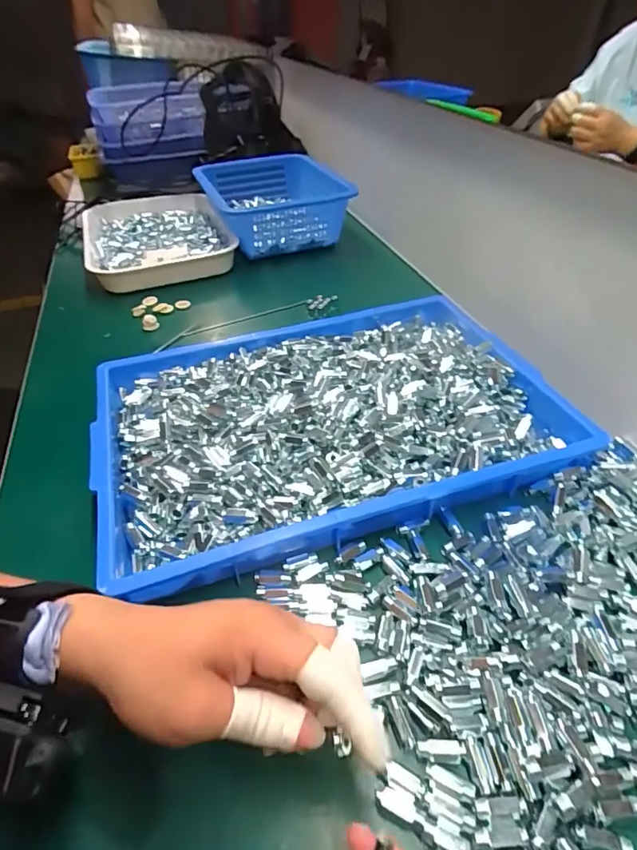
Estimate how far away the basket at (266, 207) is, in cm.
88.8
